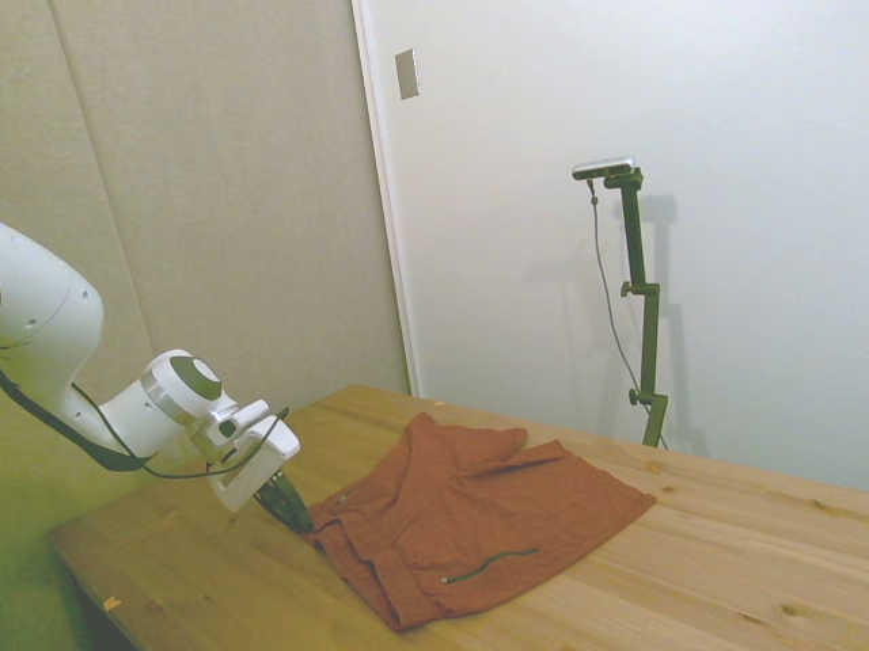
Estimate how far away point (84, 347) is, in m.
0.575
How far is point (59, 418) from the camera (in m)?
0.630
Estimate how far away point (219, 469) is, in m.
0.855
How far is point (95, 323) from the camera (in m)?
0.576
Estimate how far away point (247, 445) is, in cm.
81.1
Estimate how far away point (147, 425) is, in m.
0.720
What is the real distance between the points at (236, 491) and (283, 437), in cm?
14.7
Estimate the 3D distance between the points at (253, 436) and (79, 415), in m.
0.222
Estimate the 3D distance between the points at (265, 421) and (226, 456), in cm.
8.9
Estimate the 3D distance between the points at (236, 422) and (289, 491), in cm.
13.9
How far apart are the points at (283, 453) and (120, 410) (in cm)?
22.2
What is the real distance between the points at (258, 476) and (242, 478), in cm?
3.7
